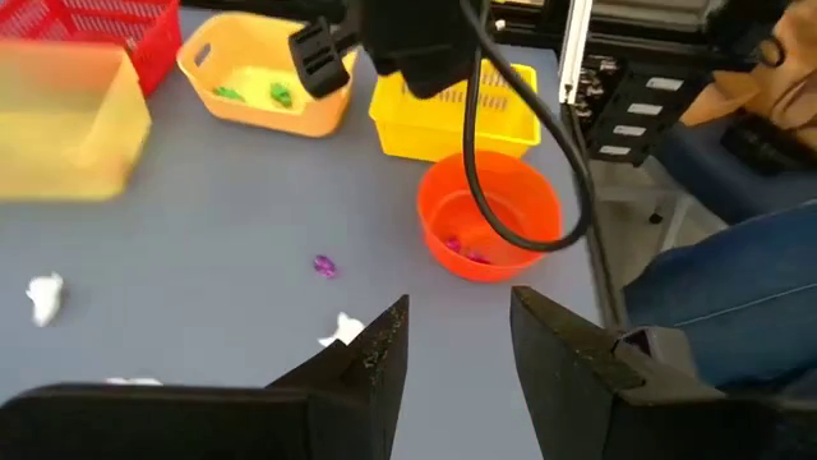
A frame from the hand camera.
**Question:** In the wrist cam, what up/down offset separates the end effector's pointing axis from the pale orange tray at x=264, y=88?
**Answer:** About 2 in up.

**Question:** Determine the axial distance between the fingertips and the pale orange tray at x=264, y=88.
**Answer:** 15 in forward.

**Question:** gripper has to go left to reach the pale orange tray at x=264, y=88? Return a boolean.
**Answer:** True

